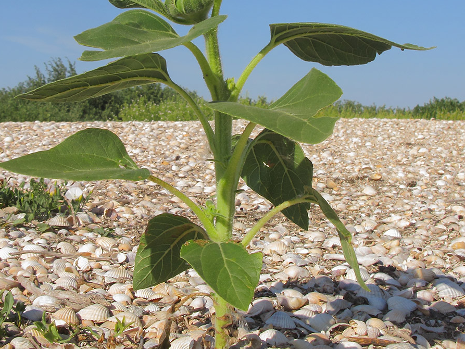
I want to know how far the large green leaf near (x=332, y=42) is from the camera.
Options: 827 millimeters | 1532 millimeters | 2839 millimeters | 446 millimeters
446 millimeters
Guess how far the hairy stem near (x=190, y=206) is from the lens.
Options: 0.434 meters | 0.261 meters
0.434 meters
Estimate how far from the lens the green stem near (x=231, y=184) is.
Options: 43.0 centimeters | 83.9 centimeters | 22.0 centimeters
43.0 centimeters
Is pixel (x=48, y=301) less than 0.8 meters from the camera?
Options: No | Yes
Yes
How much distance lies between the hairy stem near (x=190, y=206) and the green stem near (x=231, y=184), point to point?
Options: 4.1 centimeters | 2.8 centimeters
2.8 centimeters
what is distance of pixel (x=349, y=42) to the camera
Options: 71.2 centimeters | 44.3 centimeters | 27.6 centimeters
44.3 centimeters
